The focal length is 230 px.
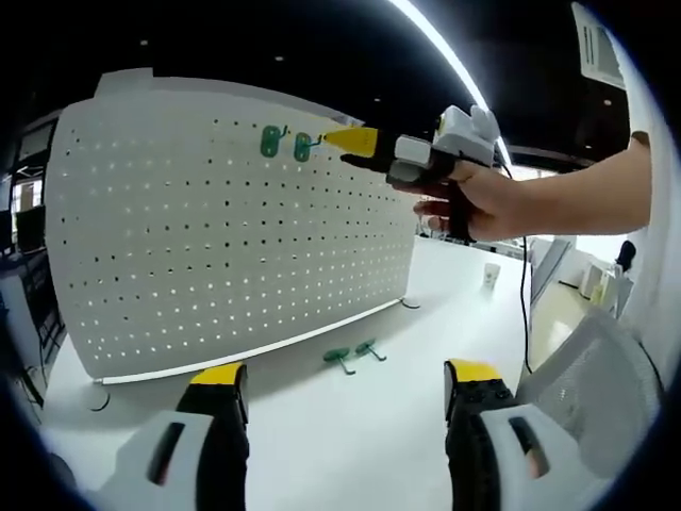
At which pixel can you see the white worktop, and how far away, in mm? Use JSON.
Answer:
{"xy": [350, 426], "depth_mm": 211}

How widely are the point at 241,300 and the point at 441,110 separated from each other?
402.0 cm

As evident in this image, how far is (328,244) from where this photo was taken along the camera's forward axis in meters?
0.37

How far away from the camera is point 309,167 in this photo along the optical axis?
308mm

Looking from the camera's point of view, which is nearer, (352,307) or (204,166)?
(204,166)

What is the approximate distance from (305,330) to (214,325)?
0.17 m

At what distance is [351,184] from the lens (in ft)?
1.22

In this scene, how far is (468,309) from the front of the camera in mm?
554

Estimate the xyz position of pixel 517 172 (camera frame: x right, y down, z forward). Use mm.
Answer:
(4261, -2149, 3985)

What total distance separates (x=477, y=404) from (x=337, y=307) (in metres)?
0.37

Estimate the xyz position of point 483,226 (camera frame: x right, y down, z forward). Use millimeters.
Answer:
(150, -37, 206)

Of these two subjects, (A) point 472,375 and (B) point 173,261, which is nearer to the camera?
(A) point 472,375

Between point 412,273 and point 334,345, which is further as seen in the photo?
point 412,273

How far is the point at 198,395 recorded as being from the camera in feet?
0.22

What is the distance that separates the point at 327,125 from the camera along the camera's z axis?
306 millimetres

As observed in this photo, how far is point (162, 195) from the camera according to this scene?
0.18 metres

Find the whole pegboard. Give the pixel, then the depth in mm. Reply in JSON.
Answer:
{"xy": [214, 245], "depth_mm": 245}

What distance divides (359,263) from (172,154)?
1.188ft

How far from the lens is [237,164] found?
0.24 metres
